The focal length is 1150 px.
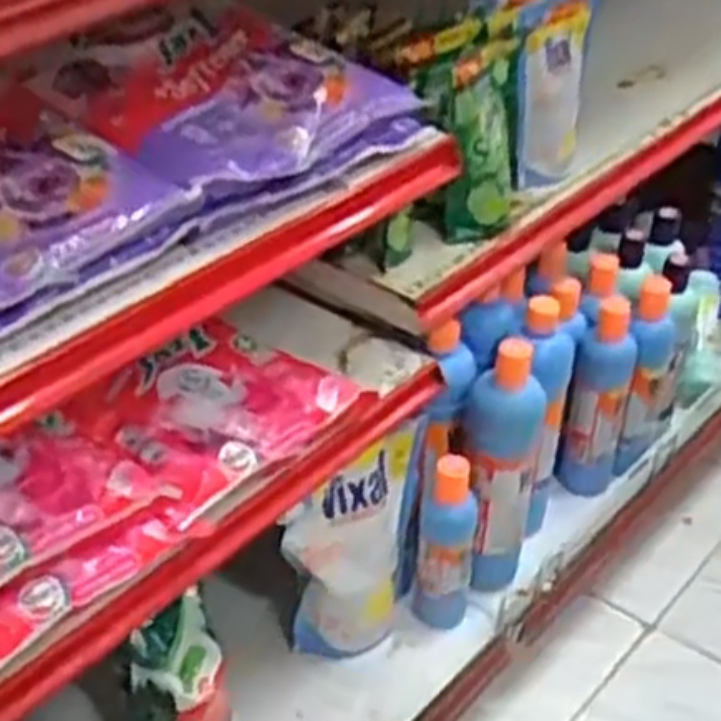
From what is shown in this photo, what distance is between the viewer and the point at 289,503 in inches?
34.52

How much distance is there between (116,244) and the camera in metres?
0.685

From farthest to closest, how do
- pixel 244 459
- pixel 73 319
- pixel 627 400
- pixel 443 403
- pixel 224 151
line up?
pixel 627 400, pixel 443 403, pixel 244 459, pixel 224 151, pixel 73 319

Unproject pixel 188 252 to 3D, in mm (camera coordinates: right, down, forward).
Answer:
(-108, -65, 739)

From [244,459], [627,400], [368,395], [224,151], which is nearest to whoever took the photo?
[224,151]

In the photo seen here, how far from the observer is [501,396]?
1025 millimetres

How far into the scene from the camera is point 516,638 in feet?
3.655

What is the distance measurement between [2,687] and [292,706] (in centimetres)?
37.0

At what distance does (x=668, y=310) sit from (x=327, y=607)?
50.2 cm

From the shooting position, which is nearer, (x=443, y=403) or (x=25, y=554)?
(x=25, y=554)

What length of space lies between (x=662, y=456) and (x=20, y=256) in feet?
2.837

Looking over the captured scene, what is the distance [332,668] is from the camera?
1051 millimetres

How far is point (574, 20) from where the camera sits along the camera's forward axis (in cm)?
112.6

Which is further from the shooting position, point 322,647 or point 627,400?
point 627,400

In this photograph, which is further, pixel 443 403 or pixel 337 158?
pixel 443 403

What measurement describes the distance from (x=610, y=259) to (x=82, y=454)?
0.663m

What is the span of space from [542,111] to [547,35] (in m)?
0.068

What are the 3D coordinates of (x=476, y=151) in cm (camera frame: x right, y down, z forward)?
(9.8, -17.3, 101.8)

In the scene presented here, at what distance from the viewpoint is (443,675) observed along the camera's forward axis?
42.03 inches

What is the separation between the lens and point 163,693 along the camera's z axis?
35.17 inches

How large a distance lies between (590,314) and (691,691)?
41.2cm

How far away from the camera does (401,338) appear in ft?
3.373

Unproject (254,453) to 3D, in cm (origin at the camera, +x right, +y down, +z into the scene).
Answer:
(-7.8, 6.9, 84.2)
